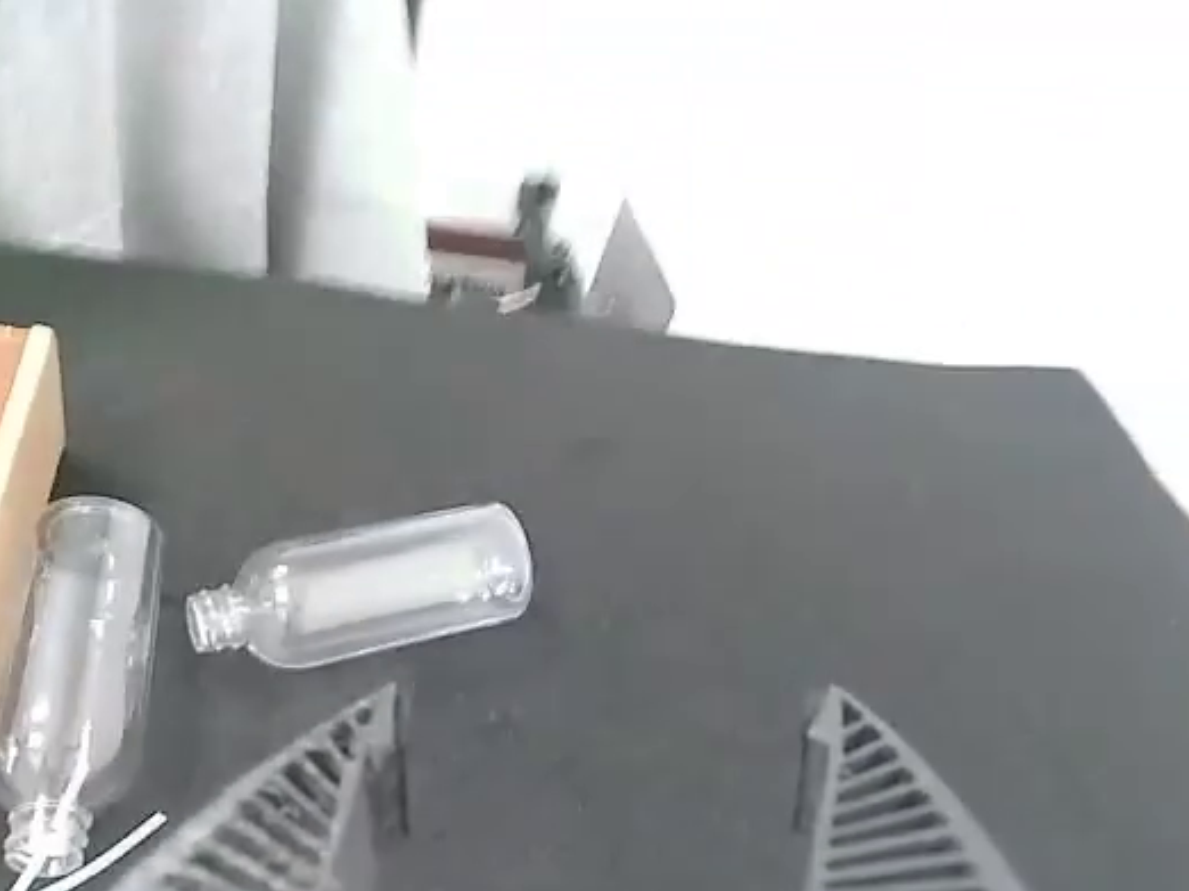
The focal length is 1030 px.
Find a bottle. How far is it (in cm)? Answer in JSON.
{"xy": [288, 605], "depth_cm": 33.6}
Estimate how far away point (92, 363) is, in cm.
40.3
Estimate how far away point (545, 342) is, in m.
0.475
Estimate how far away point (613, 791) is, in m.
0.324
